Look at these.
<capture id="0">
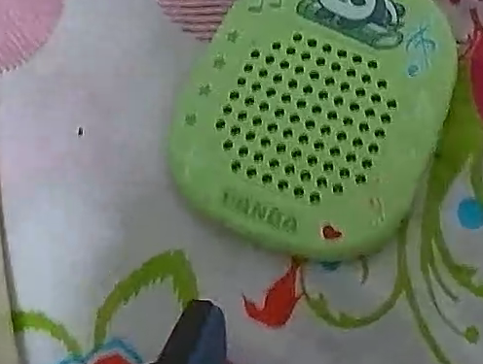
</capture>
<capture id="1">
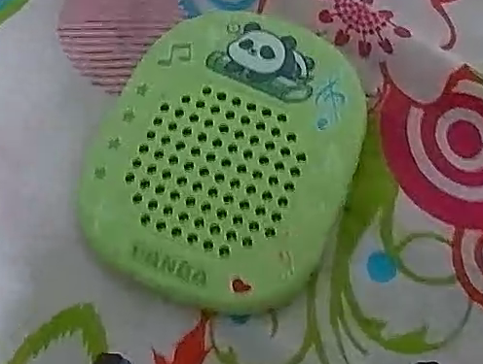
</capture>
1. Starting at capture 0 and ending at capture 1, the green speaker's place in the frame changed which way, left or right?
left
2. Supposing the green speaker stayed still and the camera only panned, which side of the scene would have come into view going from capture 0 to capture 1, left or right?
right
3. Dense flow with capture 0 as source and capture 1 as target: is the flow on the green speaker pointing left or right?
left
